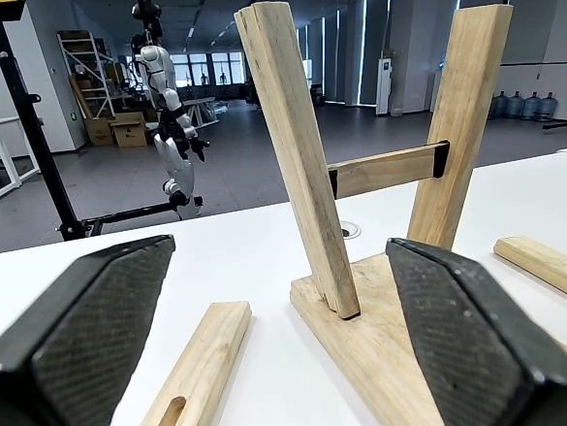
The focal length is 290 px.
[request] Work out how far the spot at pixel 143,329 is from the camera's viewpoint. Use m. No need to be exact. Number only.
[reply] 0.08
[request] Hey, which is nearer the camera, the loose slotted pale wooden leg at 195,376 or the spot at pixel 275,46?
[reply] spot at pixel 275,46
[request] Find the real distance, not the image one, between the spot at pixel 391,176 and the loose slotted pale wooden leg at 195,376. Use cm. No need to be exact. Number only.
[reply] 20
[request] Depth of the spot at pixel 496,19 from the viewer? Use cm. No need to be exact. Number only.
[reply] 20
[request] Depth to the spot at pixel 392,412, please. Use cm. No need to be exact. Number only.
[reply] 16
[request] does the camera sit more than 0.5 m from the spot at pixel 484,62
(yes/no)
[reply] no
